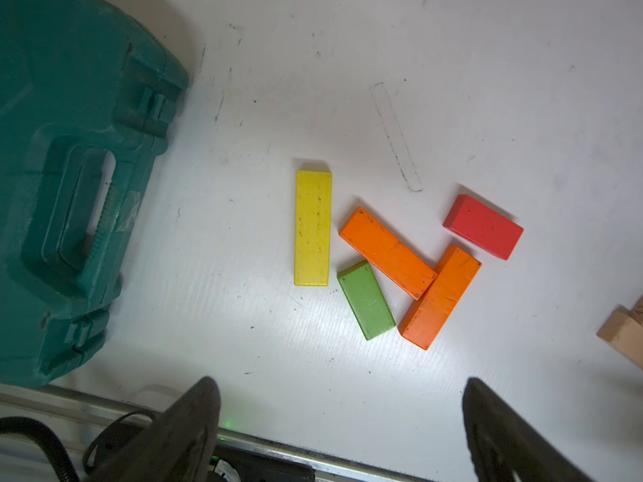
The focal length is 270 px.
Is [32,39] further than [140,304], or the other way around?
[140,304]

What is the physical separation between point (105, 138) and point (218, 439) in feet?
0.822

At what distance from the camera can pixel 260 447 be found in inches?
10.27

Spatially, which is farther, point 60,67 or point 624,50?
point 624,50

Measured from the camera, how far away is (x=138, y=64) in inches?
6.79

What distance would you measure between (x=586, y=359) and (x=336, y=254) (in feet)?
0.885

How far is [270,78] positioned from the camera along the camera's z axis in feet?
0.708

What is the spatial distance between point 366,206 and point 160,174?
0.558 feet

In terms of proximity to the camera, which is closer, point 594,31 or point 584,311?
point 594,31

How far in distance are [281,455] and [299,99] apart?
303 millimetres

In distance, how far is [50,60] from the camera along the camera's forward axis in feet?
0.541

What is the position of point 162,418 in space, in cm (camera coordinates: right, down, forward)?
(-4.3, 4.5, 7.7)

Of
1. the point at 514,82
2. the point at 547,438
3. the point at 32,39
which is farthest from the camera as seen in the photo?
the point at 547,438

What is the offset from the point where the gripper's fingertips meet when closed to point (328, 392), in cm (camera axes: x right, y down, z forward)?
(0.0, 8.4, 16.1)

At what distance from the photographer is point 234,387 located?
0.255m

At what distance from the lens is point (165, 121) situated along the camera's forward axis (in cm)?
20.4

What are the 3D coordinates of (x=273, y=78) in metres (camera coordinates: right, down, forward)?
(-0.037, -0.121, 0.216)

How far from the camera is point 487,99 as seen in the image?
21.3 cm

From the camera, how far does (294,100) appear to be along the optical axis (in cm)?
21.8

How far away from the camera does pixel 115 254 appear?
209 millimetres

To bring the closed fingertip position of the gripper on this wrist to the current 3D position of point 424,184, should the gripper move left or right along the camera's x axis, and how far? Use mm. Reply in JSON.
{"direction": "right", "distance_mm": 82}

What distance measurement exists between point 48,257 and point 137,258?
51mm

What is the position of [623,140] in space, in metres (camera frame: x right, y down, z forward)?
(0.266, -0.083, 0.215)

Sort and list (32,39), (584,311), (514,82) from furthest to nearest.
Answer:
1. (584,311)
2. (514,82)
3. (32,39)

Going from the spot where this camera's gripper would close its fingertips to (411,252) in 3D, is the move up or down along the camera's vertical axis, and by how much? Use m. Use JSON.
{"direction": "up", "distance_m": 0.041}

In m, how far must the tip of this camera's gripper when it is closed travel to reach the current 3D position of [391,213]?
0.163

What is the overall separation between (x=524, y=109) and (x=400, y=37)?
0.119 meters
